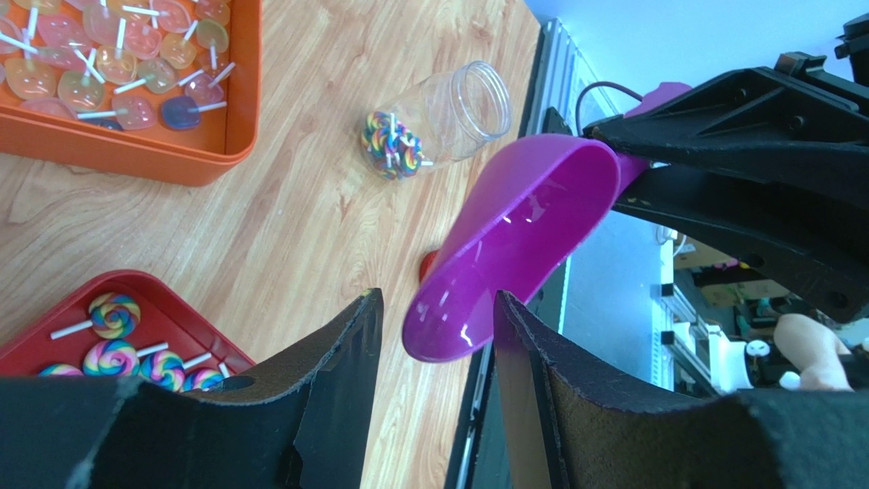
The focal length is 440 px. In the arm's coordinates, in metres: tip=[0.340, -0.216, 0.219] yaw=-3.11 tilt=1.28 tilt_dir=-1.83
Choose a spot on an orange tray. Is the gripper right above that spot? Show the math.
Orange tray: at (133, 142)
Spot straight below the gripper: (223, 337)
Offset right in the picture ≈ -0.078 m
Offset up in the picture ≈ 0.093 m
Picture right, in the arm's axes = (cos(yaw), sin(yaw)) = (cos(-3.11), sin(-3.11)) = (-1.000, -0.032)
Picture up, in the arm's axes = (-sin(yaw), cos(yaw)) = (0.032, -1.000)
Move = offset right × picture right + offset up × picture up = -0.078 × (-1.000, -0.032) + 0.093 × (0.032, -1.000) = (0.081, -0.091) m
Goal = tip + move = (0.340, -0.216) + (0.081, -0.091) = (0.421, -0.307) m
Distance to move = √(0.081² + (-0.091)²) = 0.122 m
Lined up (within 0.02 m)? 0.122 ≥ 0.02, so no
